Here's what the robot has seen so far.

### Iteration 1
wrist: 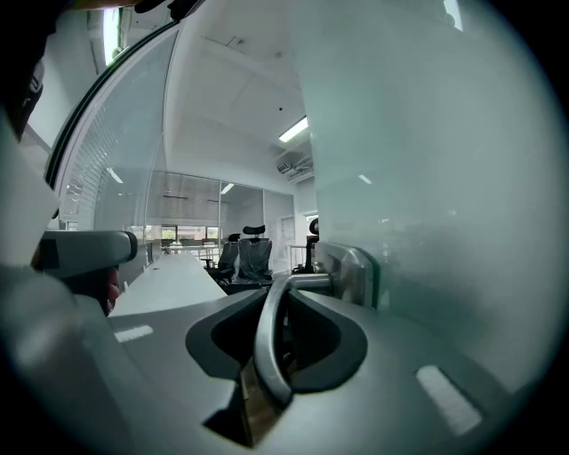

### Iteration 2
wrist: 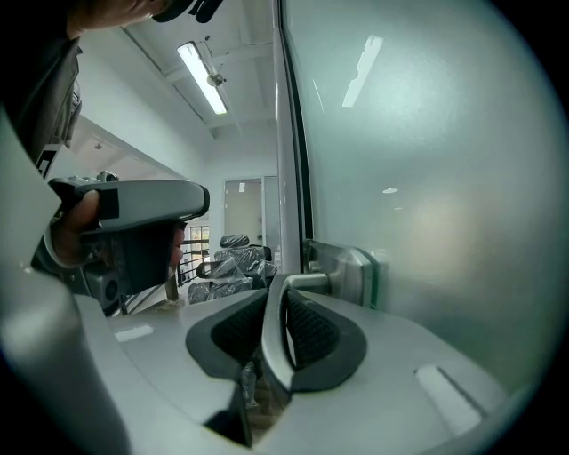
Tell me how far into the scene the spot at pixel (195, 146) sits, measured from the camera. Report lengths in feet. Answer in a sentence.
The scene depth at the spot at pixel (195, 146) is 8.7 ft.
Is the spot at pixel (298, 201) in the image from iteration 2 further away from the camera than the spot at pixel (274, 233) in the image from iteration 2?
No.
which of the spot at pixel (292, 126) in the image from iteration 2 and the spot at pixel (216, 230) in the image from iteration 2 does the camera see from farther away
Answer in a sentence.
As for the spot at pixel (292, 126) in the image from iteration 2 and the spot at pixel (216, 230) in the image from iteration 2, the farther away is the spot at pixel (216, 230) in the image from iteration 2.
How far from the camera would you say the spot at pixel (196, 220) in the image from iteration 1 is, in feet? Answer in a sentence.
The spot at pixel (196, 220) in the image from iteration 1 appears at a camera distance of 9.1 ft.
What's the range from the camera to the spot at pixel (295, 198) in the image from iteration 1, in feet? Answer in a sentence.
The distance from the camera to the spot at pixel (295, 198) in the image from iteration 1 is 15.4 ft.
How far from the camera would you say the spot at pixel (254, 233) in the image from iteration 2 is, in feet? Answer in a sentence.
In camera coordinates, the spot at pixel (254, 233) in the image from iteration 2 has a depth of 10.1 ft.
